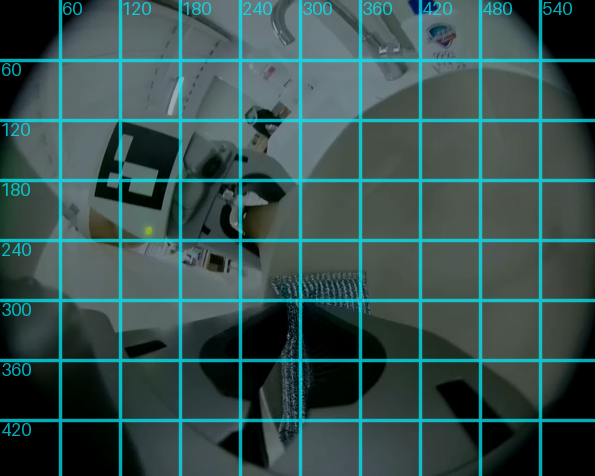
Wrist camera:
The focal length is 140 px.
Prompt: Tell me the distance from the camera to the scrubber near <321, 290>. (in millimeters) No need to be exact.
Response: 117

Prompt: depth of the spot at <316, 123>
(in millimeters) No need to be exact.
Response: 465

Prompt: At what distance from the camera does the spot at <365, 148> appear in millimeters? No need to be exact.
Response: 104

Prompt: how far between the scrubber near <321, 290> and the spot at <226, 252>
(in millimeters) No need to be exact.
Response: 93

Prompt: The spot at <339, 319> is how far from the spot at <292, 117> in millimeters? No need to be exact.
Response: 775

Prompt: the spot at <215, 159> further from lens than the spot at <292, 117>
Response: No

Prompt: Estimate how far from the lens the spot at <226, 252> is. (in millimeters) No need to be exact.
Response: 124

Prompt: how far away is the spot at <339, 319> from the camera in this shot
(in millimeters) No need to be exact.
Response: 72

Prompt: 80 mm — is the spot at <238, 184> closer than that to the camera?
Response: No

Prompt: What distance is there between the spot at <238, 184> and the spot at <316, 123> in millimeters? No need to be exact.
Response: 536

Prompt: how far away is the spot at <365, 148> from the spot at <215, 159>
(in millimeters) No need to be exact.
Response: 124

